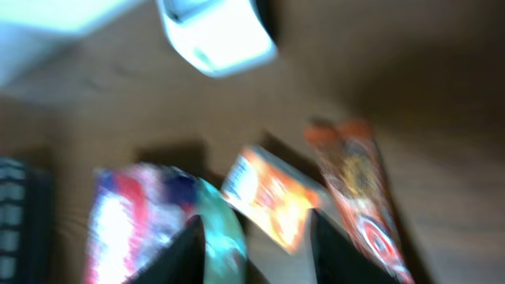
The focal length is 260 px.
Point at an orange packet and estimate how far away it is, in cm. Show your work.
Position in the image: (269, 192)
Edges: (255, 221), (291, 167)
Size in pixels = sqrt((291 - 255)^2 + (221 - 167)^2) = 65 px
Actual size: about 5.3 cm
Distance from the camera = focal length * actual size / size in pixels = 260 * 5.3 / 65 = 21.2 cm
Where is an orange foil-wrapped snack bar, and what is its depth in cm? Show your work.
Position in the image: (342, 143)
Edges: (341, 213), (387, 192)
Size in pixels = sqrt((387 - 341)^2 + (213 - 192)^2) = 51 px
Actual size: about 3.8 cm
Distance from the camera = focal length * actual size / size in pixels = 260 * 3.8 / 51 = 19.4 cm
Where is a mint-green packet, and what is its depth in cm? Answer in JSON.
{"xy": [225, 243], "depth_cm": 21.0}
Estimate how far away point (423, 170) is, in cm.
18.1
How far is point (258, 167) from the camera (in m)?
0.214
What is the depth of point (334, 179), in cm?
20.8
